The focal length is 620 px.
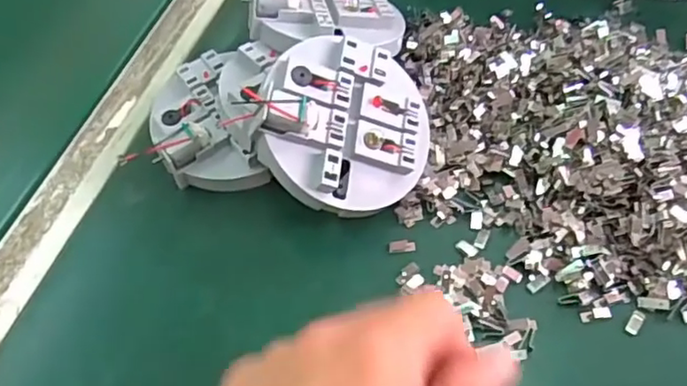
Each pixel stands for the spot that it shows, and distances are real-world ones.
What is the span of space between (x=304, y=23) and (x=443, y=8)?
0.408 ft

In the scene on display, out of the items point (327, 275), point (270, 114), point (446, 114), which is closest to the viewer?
point (270, 114)

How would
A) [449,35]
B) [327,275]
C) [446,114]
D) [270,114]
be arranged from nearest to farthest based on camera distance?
[270,114]
[327,275]
[446,114]
[449,35]

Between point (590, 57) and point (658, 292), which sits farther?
point (590, 57)

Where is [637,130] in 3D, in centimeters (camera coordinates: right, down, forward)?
(16.6, -3.5, 34.9)

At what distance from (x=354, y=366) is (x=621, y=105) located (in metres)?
0.249

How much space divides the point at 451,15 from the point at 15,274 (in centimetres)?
33.4

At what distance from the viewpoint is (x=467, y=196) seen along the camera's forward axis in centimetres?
36.5

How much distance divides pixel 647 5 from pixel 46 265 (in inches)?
17.52

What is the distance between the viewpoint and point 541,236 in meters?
0.345

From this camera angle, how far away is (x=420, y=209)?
364 millimetres

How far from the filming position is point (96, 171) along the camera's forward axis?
15.66 inches

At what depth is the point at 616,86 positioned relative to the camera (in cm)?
36.9

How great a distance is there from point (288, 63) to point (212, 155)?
0.261 feet

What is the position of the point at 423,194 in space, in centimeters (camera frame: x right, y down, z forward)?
(4.7, 0.1, 36.6)

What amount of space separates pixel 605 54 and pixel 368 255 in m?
0.204

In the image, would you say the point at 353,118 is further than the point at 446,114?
No

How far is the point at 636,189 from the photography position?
33.6cm

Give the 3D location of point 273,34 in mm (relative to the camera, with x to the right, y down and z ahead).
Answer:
(-44, -100, 392)

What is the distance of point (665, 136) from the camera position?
0.348 metres

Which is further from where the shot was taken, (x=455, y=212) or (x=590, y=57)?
(x=590, y=57)

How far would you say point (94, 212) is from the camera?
0.379m

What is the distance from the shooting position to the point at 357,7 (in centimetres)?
40.9
